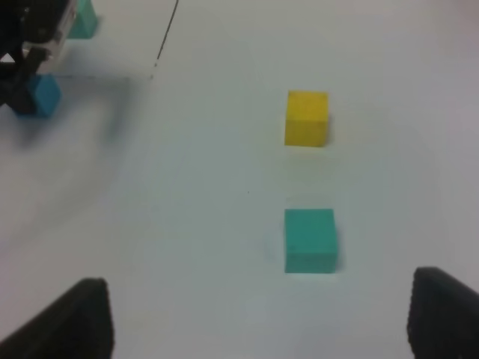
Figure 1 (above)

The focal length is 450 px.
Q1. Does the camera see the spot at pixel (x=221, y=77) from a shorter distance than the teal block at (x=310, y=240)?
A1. no

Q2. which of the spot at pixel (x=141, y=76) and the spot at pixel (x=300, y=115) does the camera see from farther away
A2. spot at pixel (x=141, y=76)

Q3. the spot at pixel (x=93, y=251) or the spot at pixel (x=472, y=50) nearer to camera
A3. spot at pixel (x=93, y=251)

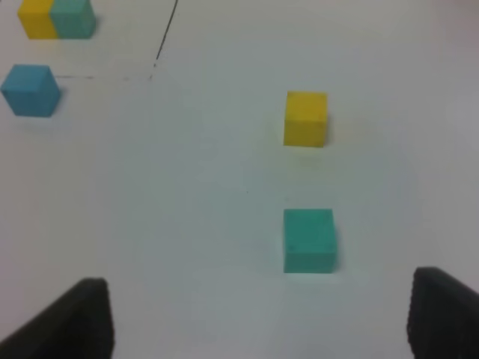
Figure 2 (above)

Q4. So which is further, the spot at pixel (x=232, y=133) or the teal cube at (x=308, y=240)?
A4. spot at pixel (x=232, y=133)

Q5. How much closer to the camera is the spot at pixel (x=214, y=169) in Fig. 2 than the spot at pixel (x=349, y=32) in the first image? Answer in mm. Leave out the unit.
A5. 130

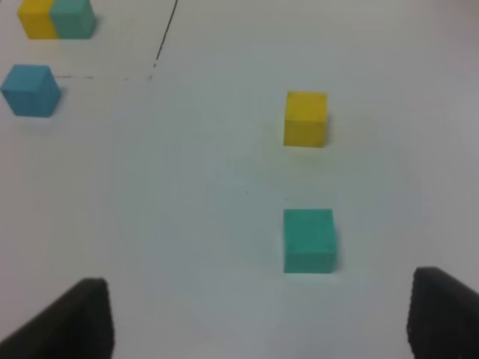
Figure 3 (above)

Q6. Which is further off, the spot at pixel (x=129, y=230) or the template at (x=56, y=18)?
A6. template at (x=56, y=18)

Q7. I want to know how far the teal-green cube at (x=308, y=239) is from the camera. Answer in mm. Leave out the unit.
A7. 360

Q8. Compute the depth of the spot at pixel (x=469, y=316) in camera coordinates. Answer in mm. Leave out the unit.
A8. 91

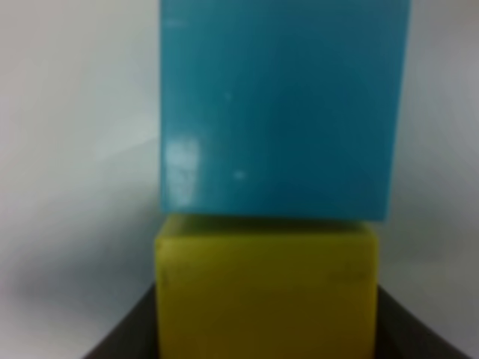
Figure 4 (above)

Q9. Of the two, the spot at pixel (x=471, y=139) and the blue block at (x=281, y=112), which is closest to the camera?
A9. blue block at (x=281, y=112)

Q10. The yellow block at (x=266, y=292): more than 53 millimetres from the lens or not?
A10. yes

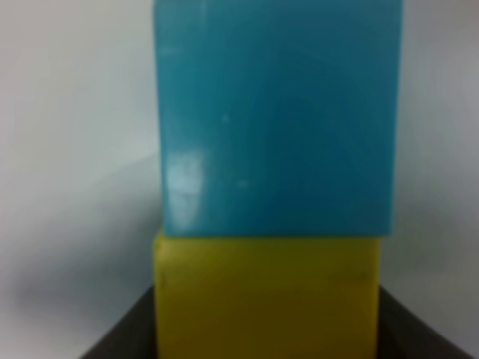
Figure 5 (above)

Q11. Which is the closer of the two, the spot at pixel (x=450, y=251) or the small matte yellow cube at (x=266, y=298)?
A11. small matte yellow cube at (x=266, y=298)

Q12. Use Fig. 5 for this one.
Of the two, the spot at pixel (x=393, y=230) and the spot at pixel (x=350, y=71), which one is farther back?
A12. spot at pixel (x=393, y=230)

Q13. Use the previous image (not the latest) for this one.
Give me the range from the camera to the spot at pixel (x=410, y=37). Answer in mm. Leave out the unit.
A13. 113

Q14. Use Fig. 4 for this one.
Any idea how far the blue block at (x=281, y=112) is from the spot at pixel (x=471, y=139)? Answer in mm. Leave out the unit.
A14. 66

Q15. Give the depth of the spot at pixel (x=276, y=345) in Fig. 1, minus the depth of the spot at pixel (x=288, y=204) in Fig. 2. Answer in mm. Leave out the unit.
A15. -79

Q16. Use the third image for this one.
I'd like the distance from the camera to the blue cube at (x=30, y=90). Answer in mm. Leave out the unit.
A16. 480

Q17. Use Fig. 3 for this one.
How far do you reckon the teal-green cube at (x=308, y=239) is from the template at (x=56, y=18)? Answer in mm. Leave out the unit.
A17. 437

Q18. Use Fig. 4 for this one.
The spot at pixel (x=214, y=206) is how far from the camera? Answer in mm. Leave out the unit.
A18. 80

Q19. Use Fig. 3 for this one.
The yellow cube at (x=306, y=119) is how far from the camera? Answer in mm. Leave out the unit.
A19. 438

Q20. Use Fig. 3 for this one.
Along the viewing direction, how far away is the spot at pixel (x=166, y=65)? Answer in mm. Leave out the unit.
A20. 560

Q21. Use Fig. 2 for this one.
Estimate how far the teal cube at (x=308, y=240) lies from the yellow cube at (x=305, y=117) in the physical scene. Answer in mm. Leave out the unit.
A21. 135

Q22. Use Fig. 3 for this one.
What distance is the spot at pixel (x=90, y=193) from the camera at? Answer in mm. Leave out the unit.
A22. 441

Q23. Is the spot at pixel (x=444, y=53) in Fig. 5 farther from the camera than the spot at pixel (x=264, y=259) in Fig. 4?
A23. yes

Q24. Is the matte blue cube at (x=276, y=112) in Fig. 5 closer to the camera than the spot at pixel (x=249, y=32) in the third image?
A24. yes

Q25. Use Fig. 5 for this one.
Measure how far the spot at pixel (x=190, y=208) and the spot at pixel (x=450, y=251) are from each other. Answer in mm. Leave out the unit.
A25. 76

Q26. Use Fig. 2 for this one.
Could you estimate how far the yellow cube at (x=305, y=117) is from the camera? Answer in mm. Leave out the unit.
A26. 439

